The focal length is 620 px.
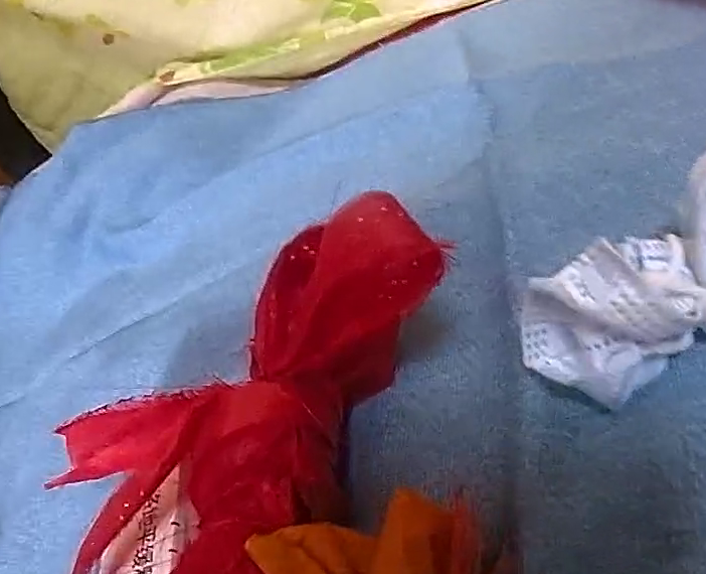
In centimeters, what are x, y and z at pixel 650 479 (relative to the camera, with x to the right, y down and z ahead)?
(6.1, 3.5, 11.0)

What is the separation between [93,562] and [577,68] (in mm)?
285

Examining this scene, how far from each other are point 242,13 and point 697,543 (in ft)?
2.147

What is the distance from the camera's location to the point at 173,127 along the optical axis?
0.501m

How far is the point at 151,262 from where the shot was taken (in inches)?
15.54

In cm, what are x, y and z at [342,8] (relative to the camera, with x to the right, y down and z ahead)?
(-1.0, -29.4, 59.3)

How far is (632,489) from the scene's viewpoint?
110 millimetres

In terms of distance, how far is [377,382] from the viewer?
16.6 cm

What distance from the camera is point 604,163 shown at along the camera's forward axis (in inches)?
7.89

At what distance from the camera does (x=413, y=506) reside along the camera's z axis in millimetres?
115

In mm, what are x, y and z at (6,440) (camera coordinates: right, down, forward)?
(-221, 84, 338)

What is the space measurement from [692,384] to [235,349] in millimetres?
173

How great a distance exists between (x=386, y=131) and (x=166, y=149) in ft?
0.776

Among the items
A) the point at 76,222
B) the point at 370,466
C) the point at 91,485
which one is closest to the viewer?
the point at 370,466

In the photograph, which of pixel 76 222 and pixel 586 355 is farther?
pixel 76 222

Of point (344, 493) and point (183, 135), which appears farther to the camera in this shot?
point (183, 135)

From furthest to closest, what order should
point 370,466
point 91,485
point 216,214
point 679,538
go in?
point 216,214 > point 91,485 > point 370,466 > point 679,538

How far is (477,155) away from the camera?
24.6 cm

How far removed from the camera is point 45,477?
27.1 cm

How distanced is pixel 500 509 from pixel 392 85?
12.77 inches

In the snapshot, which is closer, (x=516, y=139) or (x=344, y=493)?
(x=344, y=493)

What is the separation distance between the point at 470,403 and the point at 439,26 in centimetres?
39.0

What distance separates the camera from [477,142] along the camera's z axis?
25.5 centimetres
